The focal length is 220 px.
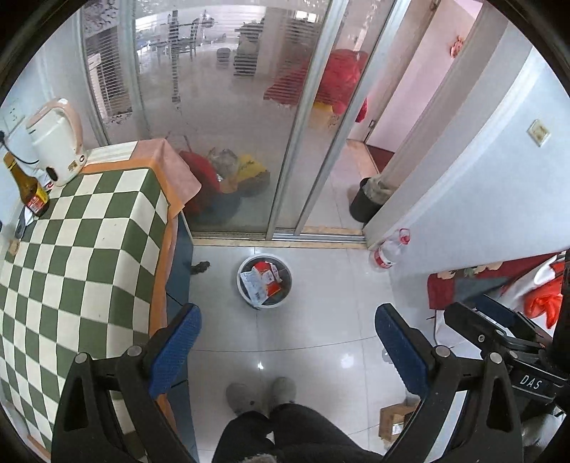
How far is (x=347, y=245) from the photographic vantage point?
1.404 meters

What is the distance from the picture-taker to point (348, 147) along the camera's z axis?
1.984 m

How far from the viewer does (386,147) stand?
2.083m

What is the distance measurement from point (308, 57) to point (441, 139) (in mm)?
705

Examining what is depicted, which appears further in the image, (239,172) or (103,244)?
(239,172)

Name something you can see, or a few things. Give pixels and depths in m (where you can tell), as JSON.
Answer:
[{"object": "white kettle", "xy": [53, 142]}, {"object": "red-and-white wrapper", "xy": [261, 281], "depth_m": 0.886}, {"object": "clear plastic bottle", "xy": [388, 251]}, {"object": "brown bottle", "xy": [27, 185]}, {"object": "black bin", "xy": [366, 199], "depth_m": 1.331}, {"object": "green-and-white checked cloth", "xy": [79, 270]}]

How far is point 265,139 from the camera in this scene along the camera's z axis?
0.693m

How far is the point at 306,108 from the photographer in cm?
56.1

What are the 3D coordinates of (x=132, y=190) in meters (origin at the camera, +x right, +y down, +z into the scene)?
(-0.357, -0.117, 0.401)

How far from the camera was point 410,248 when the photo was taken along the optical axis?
3.783 feet

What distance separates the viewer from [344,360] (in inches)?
41.15

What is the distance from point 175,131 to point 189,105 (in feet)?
0.397

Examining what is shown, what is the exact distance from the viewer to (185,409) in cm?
63.8

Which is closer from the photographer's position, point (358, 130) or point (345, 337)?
point (345, 337)

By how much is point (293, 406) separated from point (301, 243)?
92.6 cm

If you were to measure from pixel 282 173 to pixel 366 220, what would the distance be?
87.0cm

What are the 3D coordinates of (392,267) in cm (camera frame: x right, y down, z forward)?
(71.5, 18.2, 132.9)

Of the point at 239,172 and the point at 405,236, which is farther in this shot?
the point at 405,236
